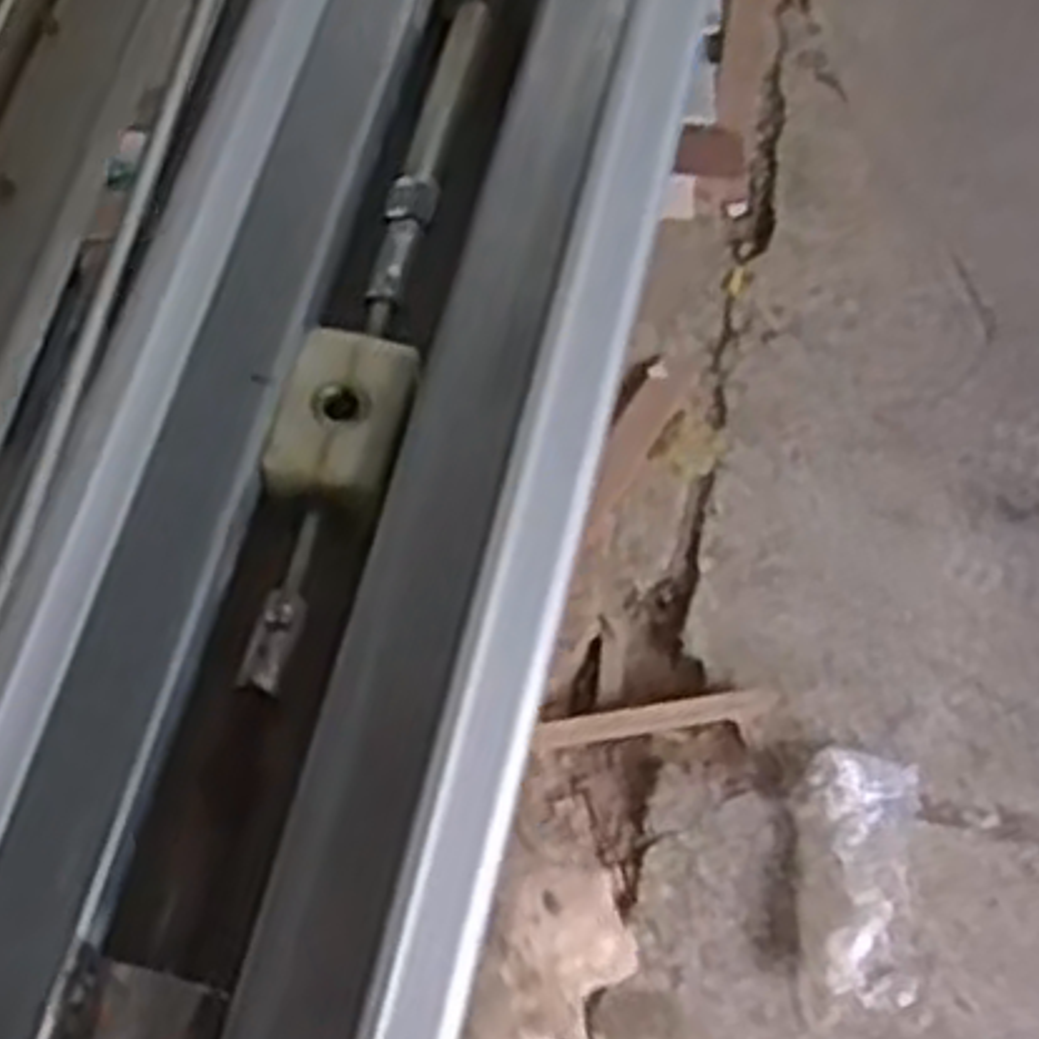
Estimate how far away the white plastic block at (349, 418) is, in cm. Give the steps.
Endpoints: (366, 332), (312, 499)
True span ≈ 6.5 cm
Span in the image = √((366 - 312)² + (499 - 332)²) = 176 px
Focal length ≈ 1620 px
Distance = focal length · true span / span in the image = 1620 · 6.5 / 176 = 59.8 cm
